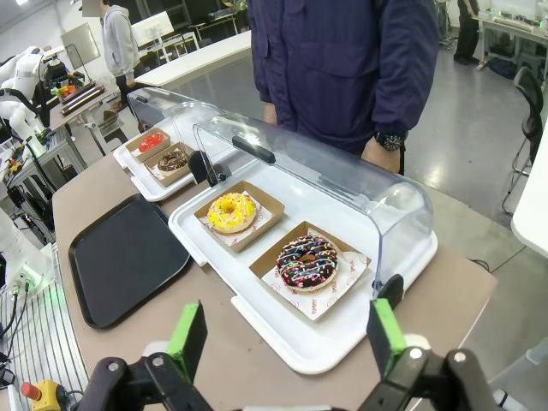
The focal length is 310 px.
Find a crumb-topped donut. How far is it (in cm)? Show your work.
Pixel: (306, 261)
Opposite edges: (281, 276), (335, 249)
Size in the image = √((335 − 281)² + (276 − 249)²) = 60 px
Physical size ≈ 9.1 cm
Distance from the camera = focal length × physical size / size in the image = 310 × 9.1 / 60 = 47.0 cm
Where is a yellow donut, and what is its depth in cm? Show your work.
Pixel: (231, 214)
Opposite edges: (212, 226), (252, 200)
Size in the image = √((252 − 212)² + (226 − 200)²) = 48 px
Physical size ≈ 8.8 cm
Distance from the camera = focal length × physical size / size in the image = 310 × 8.8 / 48 = 56.8 cm
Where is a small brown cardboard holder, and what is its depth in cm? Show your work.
Pixel: (236, 241)
Opposite edges: (213, 236), (266, 193)
Size in the image = √((266 − 213)² + (236 − 193)²) = 68 px
Physical size ≈ 12.9 cm
Distance from the camera = focal length × physical size / size in the image = 310 × 12.9 / 68 = 58.8 cm
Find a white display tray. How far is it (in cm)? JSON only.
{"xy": [311, 347], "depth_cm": 39.1}
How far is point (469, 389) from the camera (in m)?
0.067
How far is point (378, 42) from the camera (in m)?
0.514
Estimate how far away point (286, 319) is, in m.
0.435
